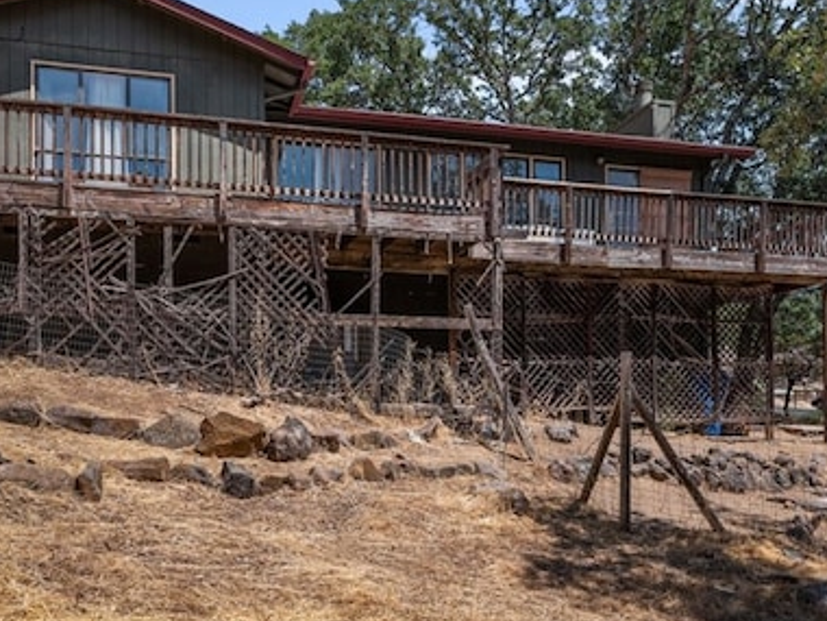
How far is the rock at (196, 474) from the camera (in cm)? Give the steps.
Endpoints: (170, 471), (216, 479)
True size ≈ 36.2 cm
Apparent size = √((216 - 170)² + (479 - 471)²) = 47 px
Focal length ≈ 900 px
Distance = focal length · true size / apparent size = 900 · 36.2 / 47 = 693.2 cm
